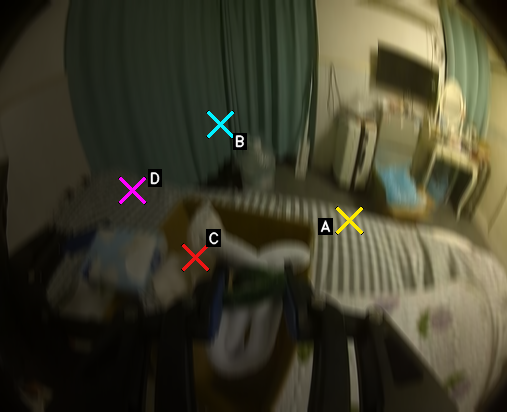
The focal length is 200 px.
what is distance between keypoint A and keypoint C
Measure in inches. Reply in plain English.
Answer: Around 12.5 inches, point to point.
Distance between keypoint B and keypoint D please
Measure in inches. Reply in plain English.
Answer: 59.3 inches or so.
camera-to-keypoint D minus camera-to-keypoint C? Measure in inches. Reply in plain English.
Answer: It's 14.4 inches farther away.
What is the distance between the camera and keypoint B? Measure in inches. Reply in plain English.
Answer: Looks like 69.6 inches.
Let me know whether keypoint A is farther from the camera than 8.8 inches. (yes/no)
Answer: Yes
